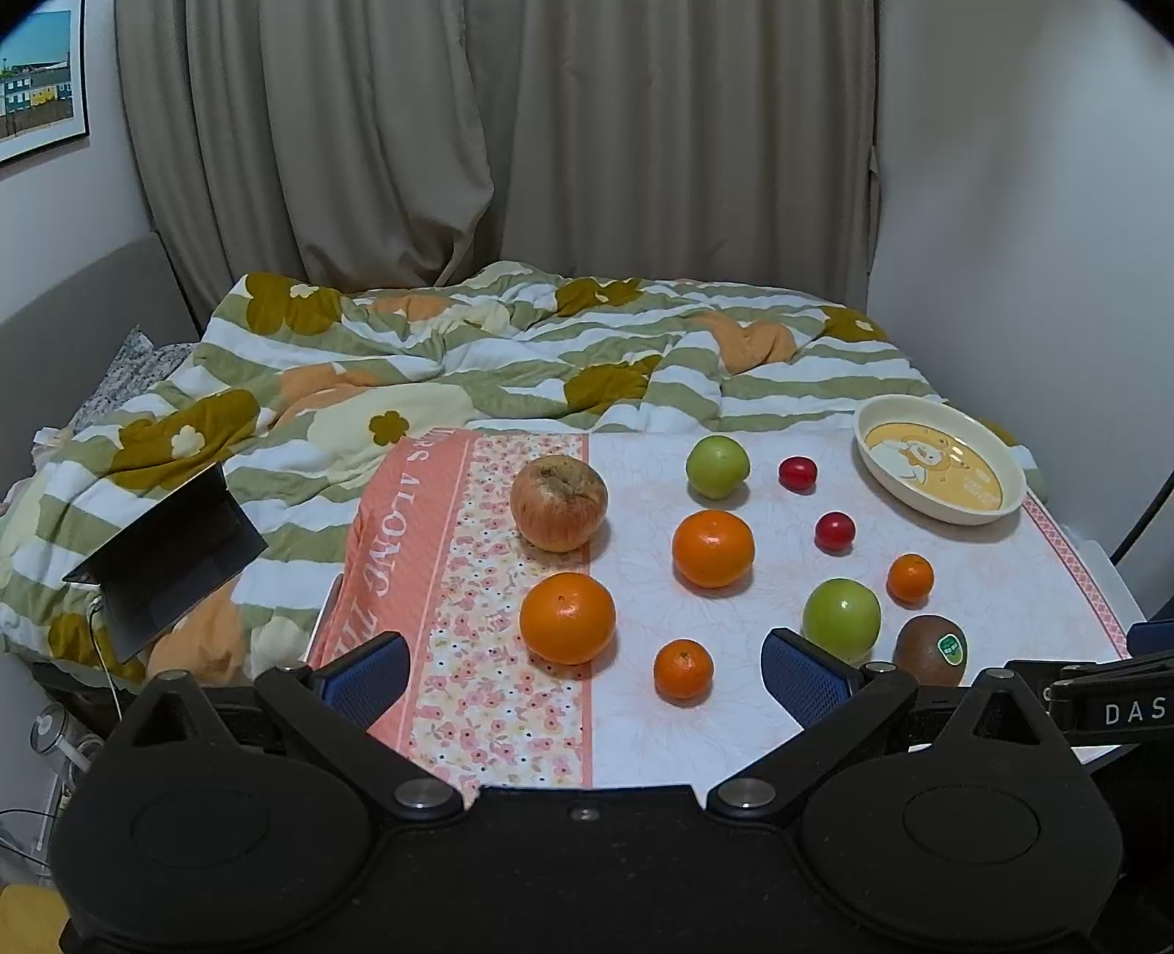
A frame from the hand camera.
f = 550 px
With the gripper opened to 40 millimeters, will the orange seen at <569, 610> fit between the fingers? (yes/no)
No.
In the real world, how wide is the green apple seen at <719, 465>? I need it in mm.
Roughly 53 millimeters.
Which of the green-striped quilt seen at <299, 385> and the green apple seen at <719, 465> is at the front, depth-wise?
That would be the green apple.
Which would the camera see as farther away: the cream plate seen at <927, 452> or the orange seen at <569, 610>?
The cream plate is the farther one.
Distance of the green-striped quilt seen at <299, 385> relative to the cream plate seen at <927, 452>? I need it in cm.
102.0 centimeters or so.
